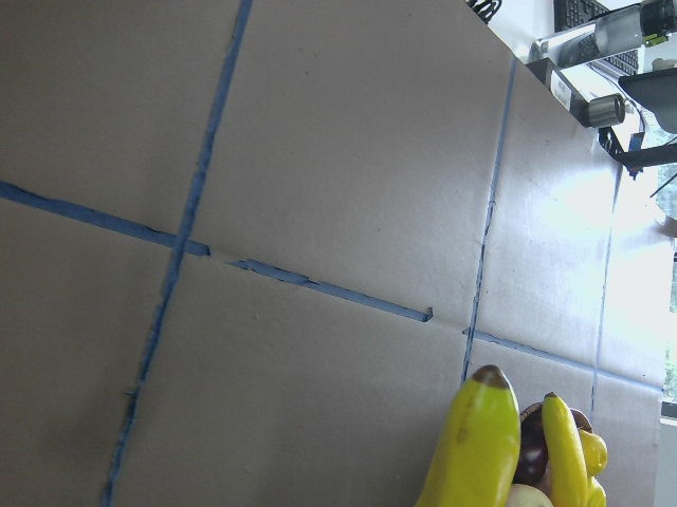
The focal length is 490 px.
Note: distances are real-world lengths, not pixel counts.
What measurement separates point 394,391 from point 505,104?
42.4 cm

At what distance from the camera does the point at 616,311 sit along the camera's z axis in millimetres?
941

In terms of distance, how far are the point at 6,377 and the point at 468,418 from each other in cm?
26.8

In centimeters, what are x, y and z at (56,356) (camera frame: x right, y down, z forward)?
(-18.0, 6.4, 31.2)

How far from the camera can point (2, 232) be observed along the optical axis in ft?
0.966

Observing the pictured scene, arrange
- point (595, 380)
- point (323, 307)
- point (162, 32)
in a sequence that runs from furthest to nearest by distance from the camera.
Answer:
point (595, 380), point (323, 307), point (162, 32)

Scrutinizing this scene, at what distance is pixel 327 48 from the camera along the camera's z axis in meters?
0.468

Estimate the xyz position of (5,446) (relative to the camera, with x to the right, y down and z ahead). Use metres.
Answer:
(-0.200, 0.114, 0.293)

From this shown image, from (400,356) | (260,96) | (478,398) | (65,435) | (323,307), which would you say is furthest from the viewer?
(400,356)

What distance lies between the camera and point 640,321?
103.4cm

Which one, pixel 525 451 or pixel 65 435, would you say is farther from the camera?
pixel 525 451

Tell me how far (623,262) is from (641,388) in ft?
0.935

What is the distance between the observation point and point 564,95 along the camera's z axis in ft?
2.873

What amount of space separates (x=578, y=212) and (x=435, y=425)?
0.480m

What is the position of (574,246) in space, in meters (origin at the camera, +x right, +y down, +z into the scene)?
(0.395, -0.016, 0.823)

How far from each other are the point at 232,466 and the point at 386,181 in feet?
1.016

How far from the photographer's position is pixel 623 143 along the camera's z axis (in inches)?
46.69

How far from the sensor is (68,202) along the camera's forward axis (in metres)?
0.319

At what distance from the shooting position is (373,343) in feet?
1.650

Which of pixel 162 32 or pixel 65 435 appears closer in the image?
pixel 65 435

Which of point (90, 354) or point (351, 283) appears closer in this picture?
point (90, 354)

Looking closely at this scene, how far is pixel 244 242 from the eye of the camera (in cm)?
40.5

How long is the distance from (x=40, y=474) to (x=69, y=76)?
25.5cm
